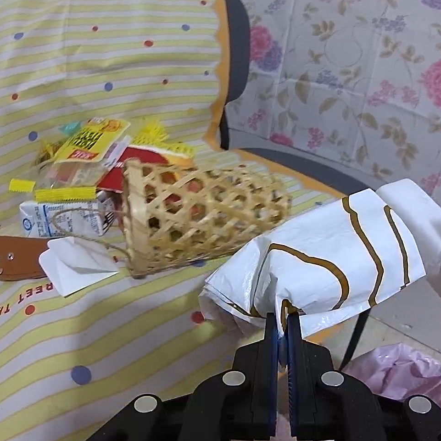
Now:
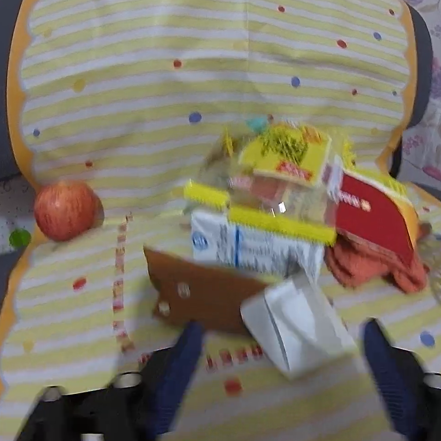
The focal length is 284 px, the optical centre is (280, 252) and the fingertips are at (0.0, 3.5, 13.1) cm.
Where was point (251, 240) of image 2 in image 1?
[53, 212]
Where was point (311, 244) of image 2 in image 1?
[88, 204]
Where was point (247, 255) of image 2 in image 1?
[55, 226]
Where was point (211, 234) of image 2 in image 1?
[32, 216]
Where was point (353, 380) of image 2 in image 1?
[112, 295]
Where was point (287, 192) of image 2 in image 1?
[78, 172]
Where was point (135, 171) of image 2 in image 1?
out of view
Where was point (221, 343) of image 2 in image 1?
[30, 285]
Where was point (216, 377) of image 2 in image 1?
[22, 306]
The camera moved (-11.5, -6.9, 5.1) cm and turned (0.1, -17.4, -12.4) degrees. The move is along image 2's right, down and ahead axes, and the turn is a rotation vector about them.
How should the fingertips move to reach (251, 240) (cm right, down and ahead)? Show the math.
In image 1: (53, 212)
Lens distortion: too large to triangulate
Estimated depth: about 21.0 cm
Right of the camera = (x - centre x) * depth / focal length = (251 - 280) * 21.0 / 284 = -2.1 cm
Down from the camera = (y - centre y) * depth / focal length = (240 - 252) * 21.0 / 284 = -0.9 cm
From the fingertips = (right, down, depth) - fingertips = (-2.1, -0.9, 21.0) - (0.0, 3.5, 13.1) = (-2.1, -4.4, 7.9) cm
Between the fingers? no
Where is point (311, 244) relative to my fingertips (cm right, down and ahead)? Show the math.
In image 1: (88, 204)
Lens distortion: too large to triangulate
Estimated depth: about 20.4 cm
Right of the camera = (x - centre x) * depth / focal length = (311 - 280) * 20.4 / 284 = 2.2 cm
Down from the camera = (y - centre y) * depth / focal length = (244 - 252) * 20.4 / 284 = -0.6 cm
From the fingertips = (right, down, depth) - fingertips = (2.2, -0.6, 20.4) - (0.0, 3.5, 13.1) = (2.2, -4.1, 7.3) cm
Between the fingers? no
